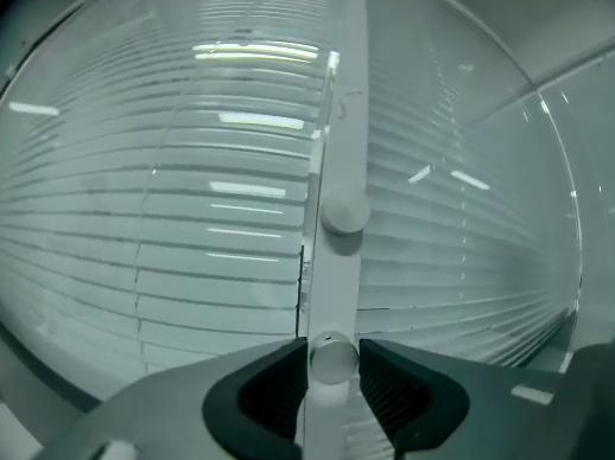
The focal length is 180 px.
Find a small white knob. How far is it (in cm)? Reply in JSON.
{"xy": [347, 210], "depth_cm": 10.7}
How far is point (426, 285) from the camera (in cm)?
16.3
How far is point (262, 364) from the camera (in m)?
0.065
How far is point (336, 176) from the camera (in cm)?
12.2
